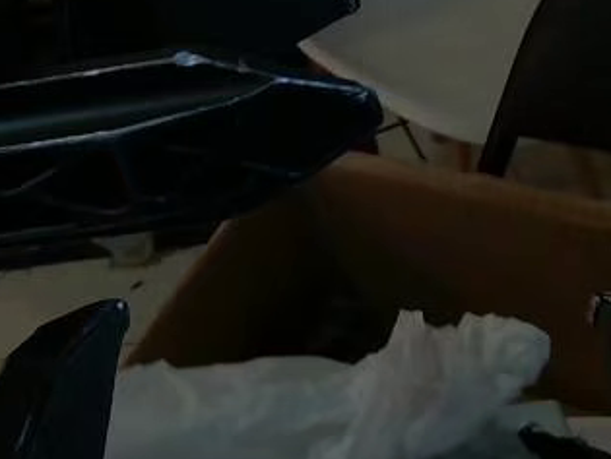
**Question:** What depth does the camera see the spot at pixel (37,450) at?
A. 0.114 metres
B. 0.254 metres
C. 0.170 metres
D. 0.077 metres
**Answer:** D.

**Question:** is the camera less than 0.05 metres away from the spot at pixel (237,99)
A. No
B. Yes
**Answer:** A.

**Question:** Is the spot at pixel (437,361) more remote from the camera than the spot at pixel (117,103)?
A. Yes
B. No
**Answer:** A.

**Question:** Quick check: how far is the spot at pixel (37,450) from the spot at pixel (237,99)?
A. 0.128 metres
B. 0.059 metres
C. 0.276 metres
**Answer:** B.

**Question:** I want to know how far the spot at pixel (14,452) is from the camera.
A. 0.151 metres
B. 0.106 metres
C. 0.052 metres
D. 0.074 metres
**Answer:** D.

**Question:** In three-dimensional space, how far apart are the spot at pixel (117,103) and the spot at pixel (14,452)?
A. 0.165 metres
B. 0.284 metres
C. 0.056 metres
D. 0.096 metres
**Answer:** C.

